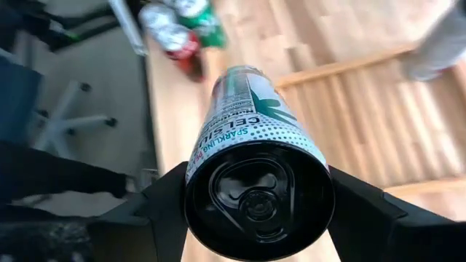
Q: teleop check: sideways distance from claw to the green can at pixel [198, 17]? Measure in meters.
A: The side offset from the fingertips to the green can at pixel [198, 17] works out to 0.082 m left.
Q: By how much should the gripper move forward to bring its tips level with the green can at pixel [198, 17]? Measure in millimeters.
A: In the pointing direction, the distance still to close between the jaws and the green can at pixel [198, 17] is 370 mm.
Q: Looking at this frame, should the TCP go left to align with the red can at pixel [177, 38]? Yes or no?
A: yes
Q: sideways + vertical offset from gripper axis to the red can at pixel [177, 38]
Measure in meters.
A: Aligning the claw with the red can at pixel [177, 38] in the gripper's frame takes 0.118 m left and 0.061 m up.
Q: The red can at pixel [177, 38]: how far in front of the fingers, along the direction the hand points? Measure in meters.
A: The remaining forward travel before the fingers are even with the red can at pixel [177, 38] is 0.349 m.
